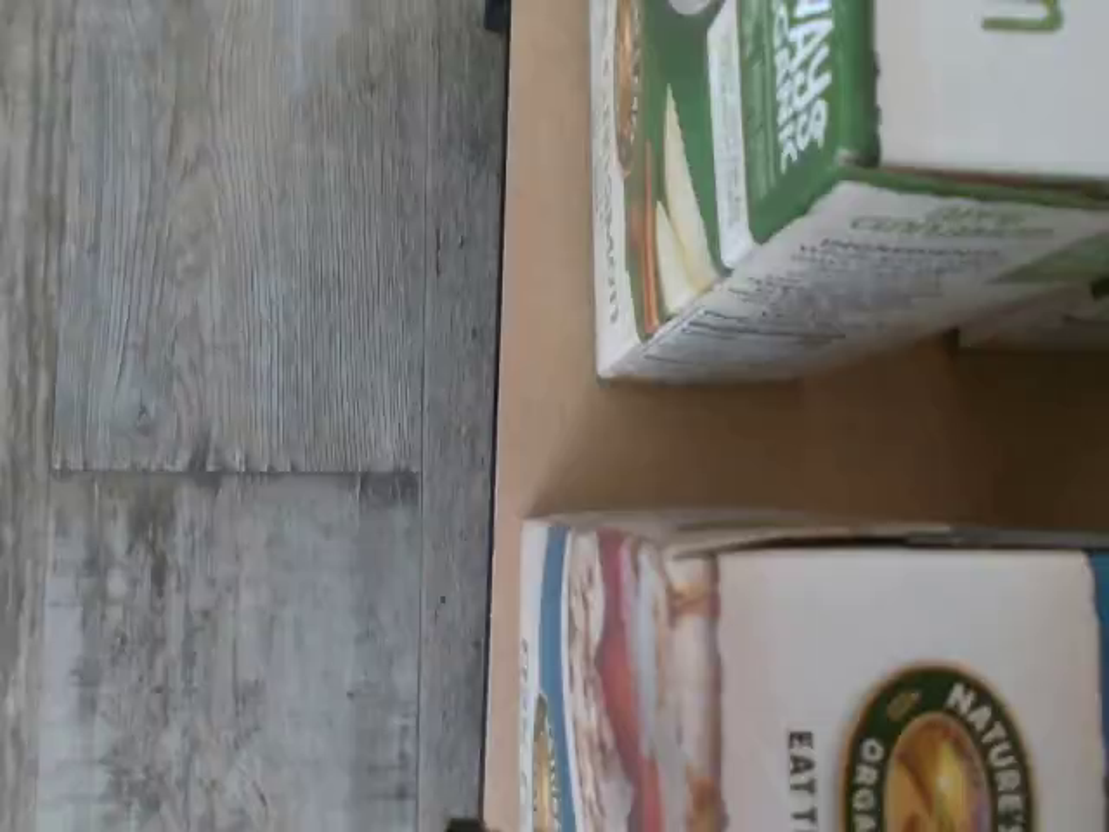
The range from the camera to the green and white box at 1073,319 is 271 millimeters.
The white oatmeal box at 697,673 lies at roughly 111 millimeters from the camera.
